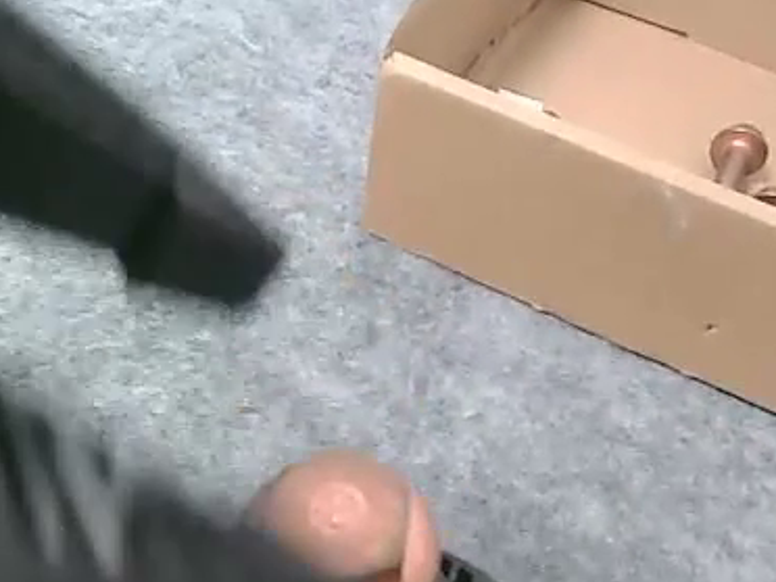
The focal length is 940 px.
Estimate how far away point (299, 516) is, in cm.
10.7
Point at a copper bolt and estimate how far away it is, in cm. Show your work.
Location: (737, 151)
Edge pixels: (715, 135), (755, 172)
Size in the image = sqrt((755 - 715)^2 + (172 - 135)^2) = 54 px
Actual size ≈ 2.0 cm
Depth = focal length * actual size / size in the image = 940 * 2.0 / 54 = 34.8 cm
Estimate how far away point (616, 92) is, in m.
0.382
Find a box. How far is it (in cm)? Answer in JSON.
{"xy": [560, 82], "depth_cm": 38.1}
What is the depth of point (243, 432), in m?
0.268
